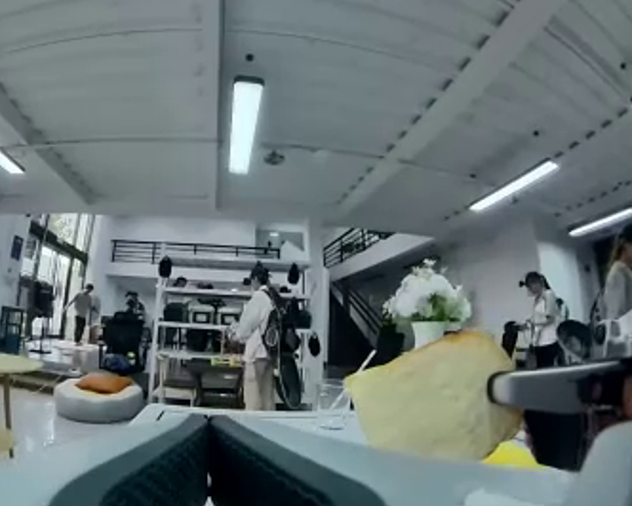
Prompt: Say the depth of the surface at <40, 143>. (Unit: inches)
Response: Roughly 78.9 in.

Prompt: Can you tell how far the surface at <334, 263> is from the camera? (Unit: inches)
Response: Its depth is about 217.7 in.

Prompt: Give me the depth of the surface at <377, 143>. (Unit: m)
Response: About 3.126 m.

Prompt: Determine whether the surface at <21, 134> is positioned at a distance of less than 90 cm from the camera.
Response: no

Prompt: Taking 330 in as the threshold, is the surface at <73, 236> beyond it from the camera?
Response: no

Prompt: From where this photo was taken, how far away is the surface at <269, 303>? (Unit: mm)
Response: 2462 mm or so.

